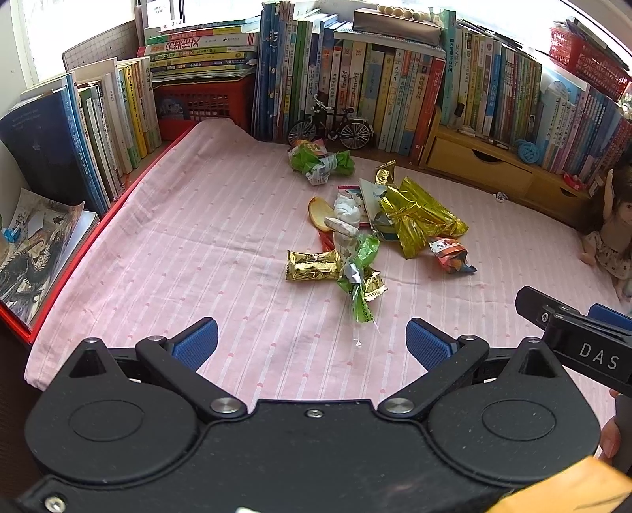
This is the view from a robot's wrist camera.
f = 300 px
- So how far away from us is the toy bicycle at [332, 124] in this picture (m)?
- 0.565 meters
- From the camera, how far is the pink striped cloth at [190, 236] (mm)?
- 410 millimeters
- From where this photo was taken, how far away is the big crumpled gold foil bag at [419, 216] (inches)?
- 15.8 inches
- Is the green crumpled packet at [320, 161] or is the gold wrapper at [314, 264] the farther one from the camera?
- The green crumpled packet
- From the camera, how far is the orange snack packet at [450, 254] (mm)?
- 375 millimeters
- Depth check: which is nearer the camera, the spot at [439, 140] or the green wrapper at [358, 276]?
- The green wrapper at [358, 276]
